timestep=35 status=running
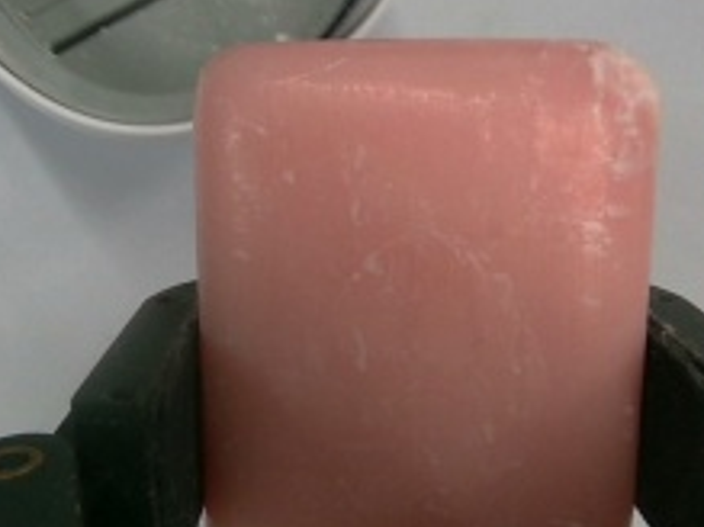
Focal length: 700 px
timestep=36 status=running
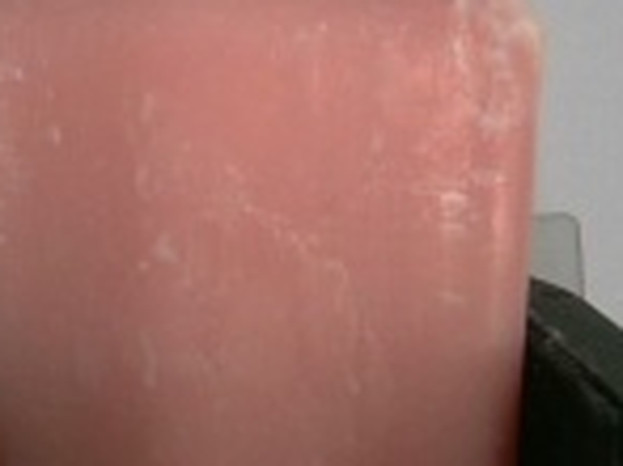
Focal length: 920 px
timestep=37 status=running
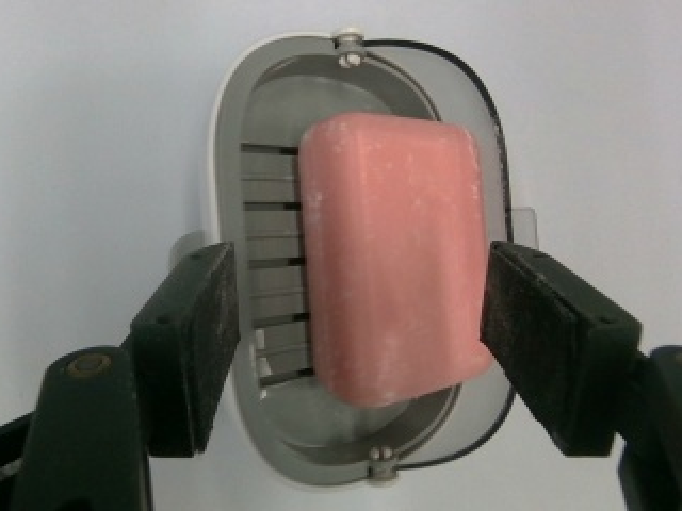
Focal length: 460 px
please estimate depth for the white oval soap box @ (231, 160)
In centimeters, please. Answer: Roughly 10.9 cm.
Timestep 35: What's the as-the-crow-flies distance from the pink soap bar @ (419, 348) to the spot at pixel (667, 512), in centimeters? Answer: Roughly 3.3 cm.
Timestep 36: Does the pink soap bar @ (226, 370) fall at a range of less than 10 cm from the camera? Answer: Yes.
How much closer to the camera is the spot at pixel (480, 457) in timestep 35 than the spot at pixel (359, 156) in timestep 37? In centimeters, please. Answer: 3.5 cm.
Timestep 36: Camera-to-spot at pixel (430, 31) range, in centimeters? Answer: Roughly 7.8 cm.
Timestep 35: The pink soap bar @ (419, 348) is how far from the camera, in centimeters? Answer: Roughly 7.6 cm.
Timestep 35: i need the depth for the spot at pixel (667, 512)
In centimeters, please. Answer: Roughly 7.6 cm.
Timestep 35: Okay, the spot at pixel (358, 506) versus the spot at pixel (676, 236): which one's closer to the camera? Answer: The spot at pixel (358, 506).
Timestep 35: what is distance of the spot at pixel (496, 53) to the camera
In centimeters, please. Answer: Roughly 7.5 cm.
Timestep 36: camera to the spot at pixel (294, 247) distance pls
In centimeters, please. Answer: Roughly 7.6 cm.
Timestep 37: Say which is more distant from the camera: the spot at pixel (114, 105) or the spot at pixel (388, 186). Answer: The spot at pixel (114, 105).
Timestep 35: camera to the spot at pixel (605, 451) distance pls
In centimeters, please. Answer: Roughly 7.7 cm.
